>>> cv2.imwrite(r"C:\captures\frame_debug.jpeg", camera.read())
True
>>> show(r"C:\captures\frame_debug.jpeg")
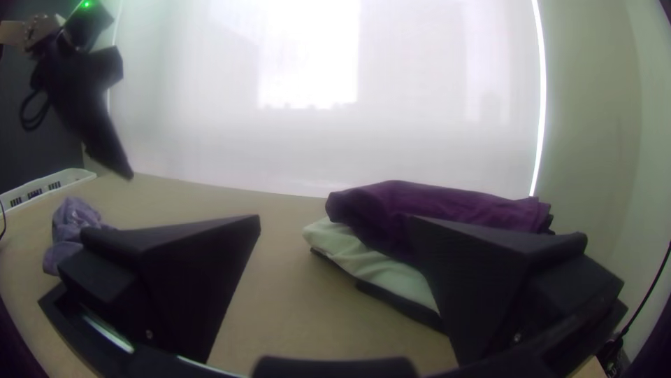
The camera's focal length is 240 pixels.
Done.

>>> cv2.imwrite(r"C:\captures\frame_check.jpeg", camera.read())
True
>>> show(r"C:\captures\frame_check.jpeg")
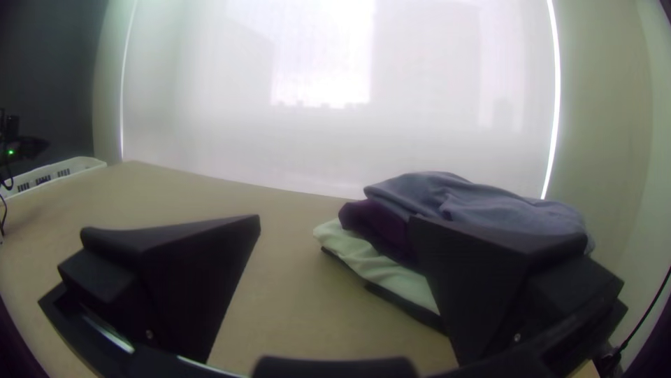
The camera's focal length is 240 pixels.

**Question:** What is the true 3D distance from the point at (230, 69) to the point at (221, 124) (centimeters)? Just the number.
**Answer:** 18.6

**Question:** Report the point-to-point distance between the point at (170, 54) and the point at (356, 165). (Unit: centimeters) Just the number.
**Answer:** 85.5

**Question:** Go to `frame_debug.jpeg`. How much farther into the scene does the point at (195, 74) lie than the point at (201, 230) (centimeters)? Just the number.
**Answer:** 62.5

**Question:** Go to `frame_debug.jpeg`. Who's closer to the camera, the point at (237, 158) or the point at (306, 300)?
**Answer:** point at (306, 300)

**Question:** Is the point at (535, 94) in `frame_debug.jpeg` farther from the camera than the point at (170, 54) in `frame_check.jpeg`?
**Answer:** No

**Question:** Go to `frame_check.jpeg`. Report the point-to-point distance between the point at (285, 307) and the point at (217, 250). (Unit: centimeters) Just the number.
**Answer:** 20.7

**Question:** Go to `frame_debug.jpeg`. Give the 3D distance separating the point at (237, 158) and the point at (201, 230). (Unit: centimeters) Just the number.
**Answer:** 71.3

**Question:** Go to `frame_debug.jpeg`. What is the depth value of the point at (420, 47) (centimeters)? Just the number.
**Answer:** 58.9

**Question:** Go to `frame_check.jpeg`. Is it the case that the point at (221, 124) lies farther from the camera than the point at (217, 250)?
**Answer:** Yes

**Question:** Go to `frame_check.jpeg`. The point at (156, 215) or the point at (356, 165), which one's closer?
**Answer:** point at (156, 215)

